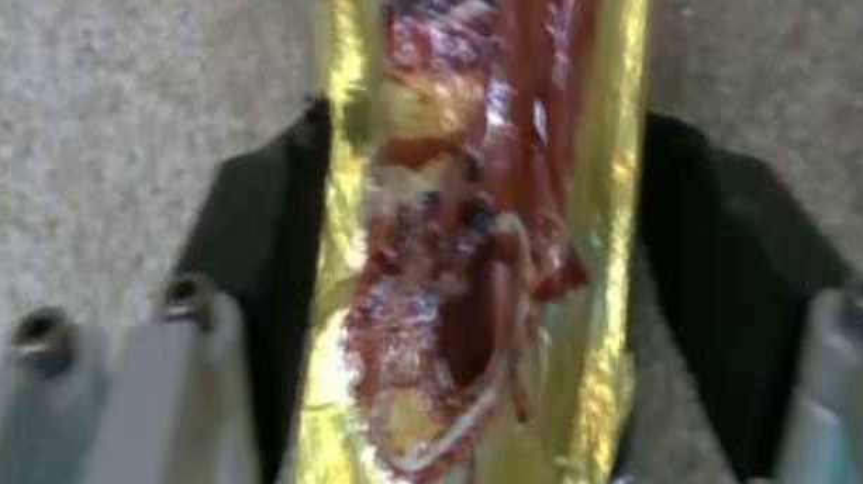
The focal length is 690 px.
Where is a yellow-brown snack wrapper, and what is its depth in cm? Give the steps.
Pixel: (486, 117)
Edges: (330, 120), (641, 131)
Size in the image = sqrt((641 - 330)**2 + (131 - 120)**2) = 311 px
True size ~ 5.3 cm
Depth = focal length * true size / size in the image = 690 * 5.3 / 311 = 11.8 cm
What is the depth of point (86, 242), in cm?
16.8
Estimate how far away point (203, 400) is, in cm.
7.6
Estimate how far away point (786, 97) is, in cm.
12.8
